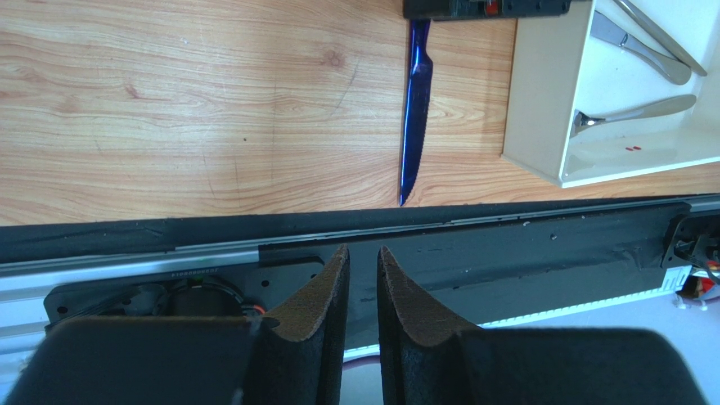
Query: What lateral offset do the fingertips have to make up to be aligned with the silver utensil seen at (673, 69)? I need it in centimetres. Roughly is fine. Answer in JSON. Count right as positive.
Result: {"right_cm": 29}
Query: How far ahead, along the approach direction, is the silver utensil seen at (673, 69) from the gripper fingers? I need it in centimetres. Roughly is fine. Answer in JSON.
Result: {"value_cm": 24}
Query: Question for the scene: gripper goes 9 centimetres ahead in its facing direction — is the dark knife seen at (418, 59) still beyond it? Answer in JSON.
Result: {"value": true}
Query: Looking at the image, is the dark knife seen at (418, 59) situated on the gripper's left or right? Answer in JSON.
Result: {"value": "right"}
